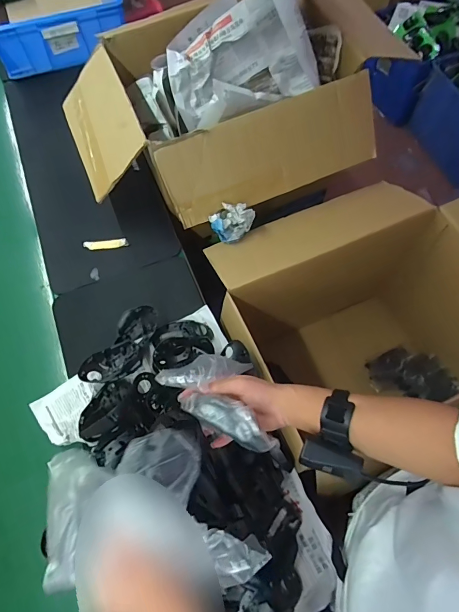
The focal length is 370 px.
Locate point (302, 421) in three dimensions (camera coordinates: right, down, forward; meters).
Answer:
(0.095, 0.151, 0.488)

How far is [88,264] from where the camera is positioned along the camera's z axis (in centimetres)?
83.2

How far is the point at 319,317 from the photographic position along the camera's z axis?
3.654 ft

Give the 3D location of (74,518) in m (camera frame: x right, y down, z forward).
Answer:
(-0.148, 0.203, 0.357)

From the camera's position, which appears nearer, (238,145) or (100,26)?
(238,145)

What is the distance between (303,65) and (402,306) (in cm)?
62.0

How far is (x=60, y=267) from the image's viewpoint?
0.823 metres

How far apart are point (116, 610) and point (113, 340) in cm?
50.0

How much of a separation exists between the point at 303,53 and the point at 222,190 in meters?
0.322

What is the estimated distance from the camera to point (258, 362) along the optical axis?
2.231ft

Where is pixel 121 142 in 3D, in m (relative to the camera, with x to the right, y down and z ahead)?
(-0.227, -0.344, 0.787)

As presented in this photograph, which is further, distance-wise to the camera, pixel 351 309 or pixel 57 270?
pixel 351 309

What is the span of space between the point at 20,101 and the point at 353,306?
3.848ft

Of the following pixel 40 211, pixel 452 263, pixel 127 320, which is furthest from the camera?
pixel 40 211

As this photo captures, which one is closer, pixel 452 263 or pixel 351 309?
pixel 452 263

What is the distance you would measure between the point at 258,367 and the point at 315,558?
0.314 m

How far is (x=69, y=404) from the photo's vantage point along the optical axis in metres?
0.696

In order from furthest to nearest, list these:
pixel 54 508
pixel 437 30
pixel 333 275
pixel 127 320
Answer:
pixel 437 30 → pixel 333 275 → pixel 127 320 → pixel 54 508

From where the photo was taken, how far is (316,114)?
2.570 feet

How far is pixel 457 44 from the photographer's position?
160.7 cm

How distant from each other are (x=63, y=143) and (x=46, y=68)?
30.1cm

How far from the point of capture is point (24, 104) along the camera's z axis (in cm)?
113.8

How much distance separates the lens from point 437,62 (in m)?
1.547
